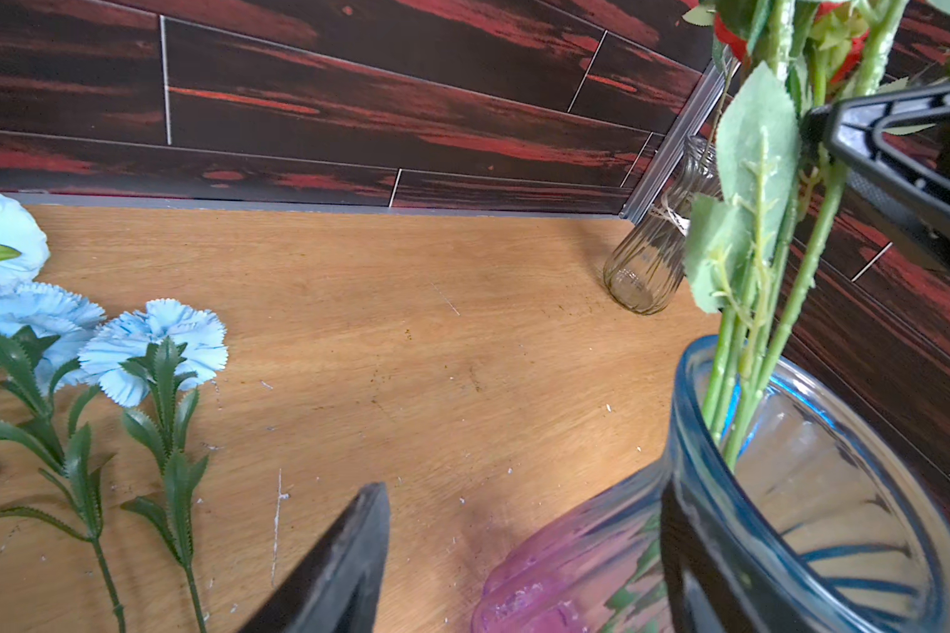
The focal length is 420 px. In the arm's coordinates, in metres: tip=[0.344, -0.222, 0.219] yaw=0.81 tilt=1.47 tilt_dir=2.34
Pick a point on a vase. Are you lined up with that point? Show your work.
Vase: pixel (680, 422)
Going straight down, the gripper lands: below the image
Gap right in the image: about 0.055 m
Gap up in the image: about 0.034 m
Image right, in the arm's axes = (cos(yaw), sin(yaw)) = (cos(0.81), sin(0.81)) = (0.689, 0.724)
Image up, in the arm's axes = (-sin(yaw), cos(yaw)) = (-0.724, 0.689)
Move = gap right * image right + gap up * image up = 0.055 * (0.689, 0.724) + 0.034 * (-0.724, 0.689) = (0.013, 0.063) m
Goal = tip + move = (0.344, -0.222) + (0.013, 0.063) = (0.357, -0.159) m
Distance to move = sqrt(0.013^2 + 0.063^2) = 0.064 m
Lined up (within 0.02 m)? 0.064 >= 0.02, so no
